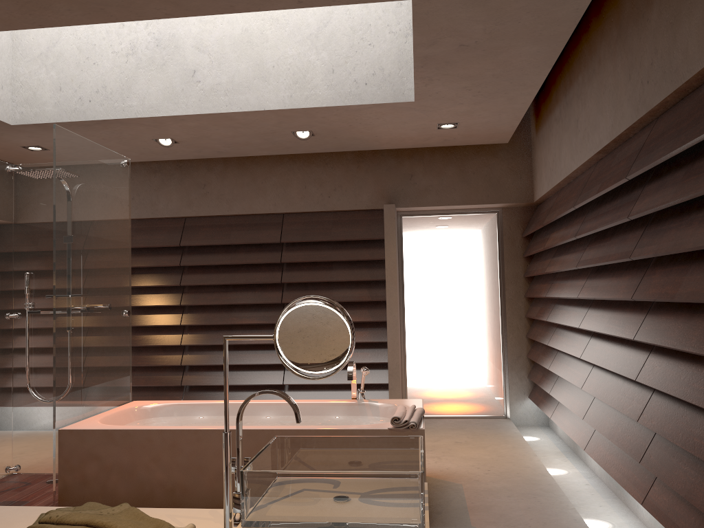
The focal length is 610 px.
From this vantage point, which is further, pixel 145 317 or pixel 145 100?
pixel 145 317

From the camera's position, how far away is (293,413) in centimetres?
400

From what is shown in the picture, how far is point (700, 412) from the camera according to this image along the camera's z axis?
2.34 m

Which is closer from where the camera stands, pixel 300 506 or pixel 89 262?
pixel 300 506

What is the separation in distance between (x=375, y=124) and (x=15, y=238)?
2762 mm

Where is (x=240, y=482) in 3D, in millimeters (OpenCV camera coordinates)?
(-247, 486, 1354)

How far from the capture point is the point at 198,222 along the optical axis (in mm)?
5952

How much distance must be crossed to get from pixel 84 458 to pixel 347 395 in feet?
8.88

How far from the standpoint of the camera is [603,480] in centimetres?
401

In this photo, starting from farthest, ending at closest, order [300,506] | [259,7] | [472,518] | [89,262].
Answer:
[89,262] → [472,518] → [259,7] → [300,506]

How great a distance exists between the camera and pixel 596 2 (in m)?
3.51

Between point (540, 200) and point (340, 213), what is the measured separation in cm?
183

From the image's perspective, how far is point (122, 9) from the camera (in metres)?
2.74

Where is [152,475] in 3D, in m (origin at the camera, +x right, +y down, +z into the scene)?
(-1.07, 1.14, 3.28)

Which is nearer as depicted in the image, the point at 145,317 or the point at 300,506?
the point at 300,506

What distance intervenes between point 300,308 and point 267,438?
2099 millimetres

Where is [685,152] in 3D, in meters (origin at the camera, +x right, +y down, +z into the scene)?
(1.38, -0.46, 2.53)

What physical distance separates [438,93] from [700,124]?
2017 millimetres

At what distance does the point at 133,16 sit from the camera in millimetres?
2806

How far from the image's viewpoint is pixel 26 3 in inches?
105

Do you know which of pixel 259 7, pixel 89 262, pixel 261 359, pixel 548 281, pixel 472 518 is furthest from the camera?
pixel 261 359

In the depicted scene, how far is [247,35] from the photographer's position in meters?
4.29

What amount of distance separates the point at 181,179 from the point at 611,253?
4150mm
